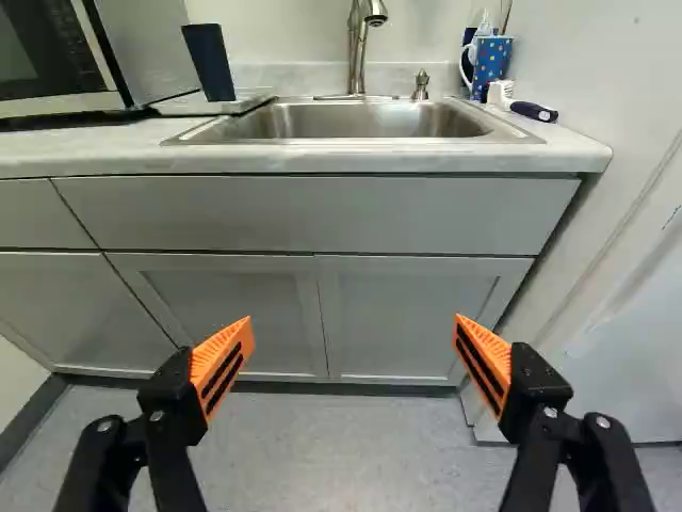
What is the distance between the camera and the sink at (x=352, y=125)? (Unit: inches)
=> About 30.7 in from the camera.
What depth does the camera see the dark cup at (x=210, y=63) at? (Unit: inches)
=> Looks like 23.0 in.
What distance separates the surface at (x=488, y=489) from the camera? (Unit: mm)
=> Around 745 mm.
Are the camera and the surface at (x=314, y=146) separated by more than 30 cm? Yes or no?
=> yes
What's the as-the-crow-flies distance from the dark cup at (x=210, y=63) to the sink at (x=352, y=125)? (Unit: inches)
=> My estimate is 15.2 in.
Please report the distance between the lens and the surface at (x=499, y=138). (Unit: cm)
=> Approximately 41.9 cm.
